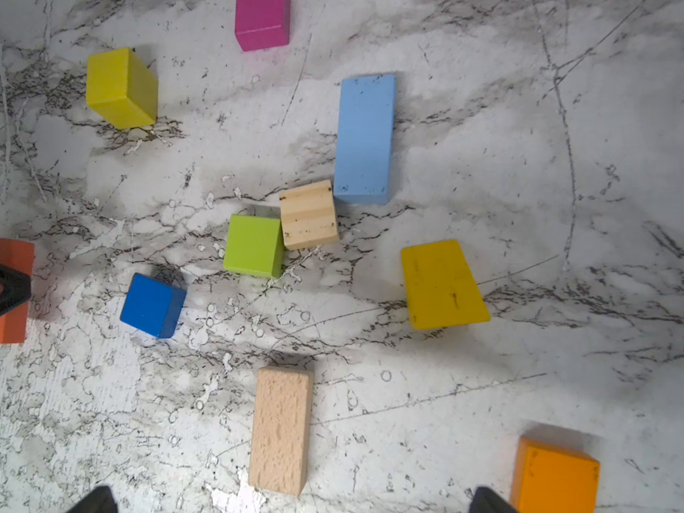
Is the tan brick near column 281, row 432 located up or down from the striped tan cube near column 308, row 214, as seen in the picture?
down
Vertically in the frame, which direction is the orange brick near column 557, row 497 from the green cube near column 254, row 246: down or up?
down
To bring the orange brick near column 557, row 497 to the light blue brick near column 366, row 139, is the motion to the right or to the left in the image?
left
in this photo, which way does the orange brick near column 557, row 497 have to slide to end up at the tan brick near column 281, row 432: right or left?
left
Which lateral side of the green cube near column 254, row 246, as seen in the photo, are the fingertips on?
right
